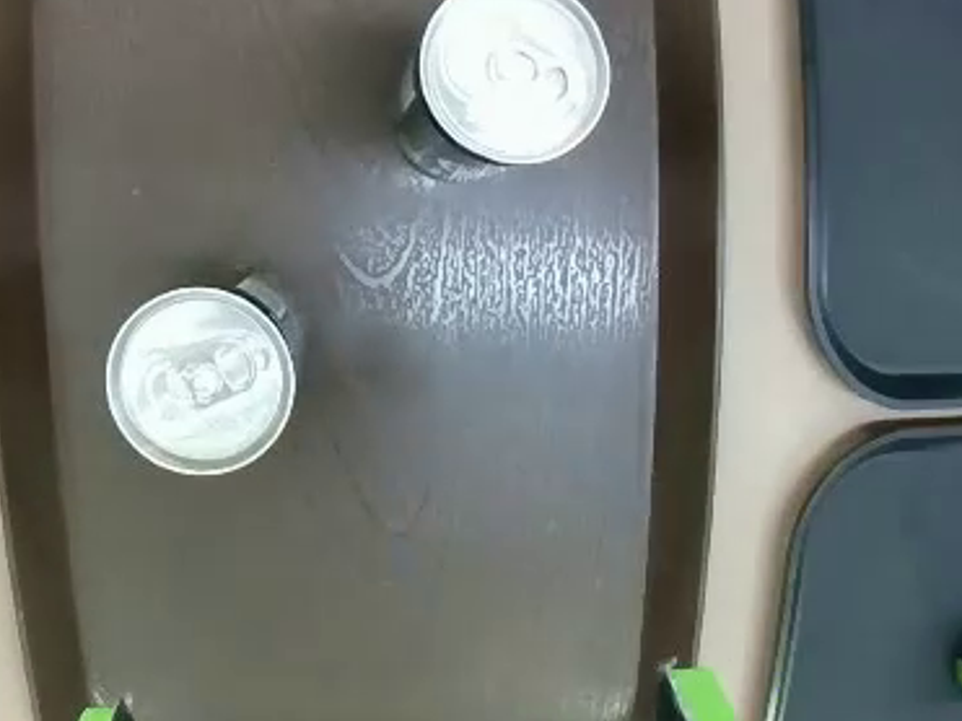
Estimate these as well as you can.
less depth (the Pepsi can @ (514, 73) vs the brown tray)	the Pepsi can
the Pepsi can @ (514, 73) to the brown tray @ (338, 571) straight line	8.9 in
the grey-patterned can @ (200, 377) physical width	2.1 in
